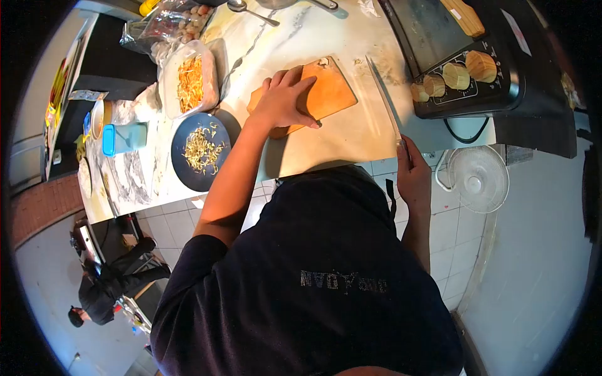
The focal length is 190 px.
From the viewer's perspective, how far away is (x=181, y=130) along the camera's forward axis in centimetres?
41.2

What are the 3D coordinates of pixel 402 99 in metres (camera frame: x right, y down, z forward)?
(0.235, -0.226, 0.375)

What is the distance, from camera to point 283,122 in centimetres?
33.5

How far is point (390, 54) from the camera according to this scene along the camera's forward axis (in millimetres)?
346

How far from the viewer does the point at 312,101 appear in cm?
39.0

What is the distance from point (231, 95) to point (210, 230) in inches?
13.13

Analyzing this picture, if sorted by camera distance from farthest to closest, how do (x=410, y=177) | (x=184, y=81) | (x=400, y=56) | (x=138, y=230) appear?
(x=138, y=230) → (x=184, y=81) → (x=400, y=56) → (x=410, y=177)

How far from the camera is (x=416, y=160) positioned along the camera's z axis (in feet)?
1.020

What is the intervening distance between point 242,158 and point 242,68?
274 mm

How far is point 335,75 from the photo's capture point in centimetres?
36.8

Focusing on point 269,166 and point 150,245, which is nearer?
point 269,166

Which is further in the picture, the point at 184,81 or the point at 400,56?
the point at 184,81

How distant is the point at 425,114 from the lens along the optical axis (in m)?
0.337

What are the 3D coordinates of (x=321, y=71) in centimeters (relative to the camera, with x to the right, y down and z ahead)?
(4.0, -27.3, 36.8)

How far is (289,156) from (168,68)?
0.499 meters

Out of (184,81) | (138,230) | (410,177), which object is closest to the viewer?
(410,177)

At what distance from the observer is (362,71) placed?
36.8cm

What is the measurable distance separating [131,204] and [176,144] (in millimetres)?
440

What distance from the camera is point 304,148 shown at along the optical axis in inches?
17.22

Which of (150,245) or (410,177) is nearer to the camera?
(410,177)

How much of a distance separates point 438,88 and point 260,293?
44.5 centimetres

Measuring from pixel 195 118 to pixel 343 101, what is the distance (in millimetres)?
361

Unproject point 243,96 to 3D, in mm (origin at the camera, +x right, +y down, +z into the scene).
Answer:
(-147, -238, 415)
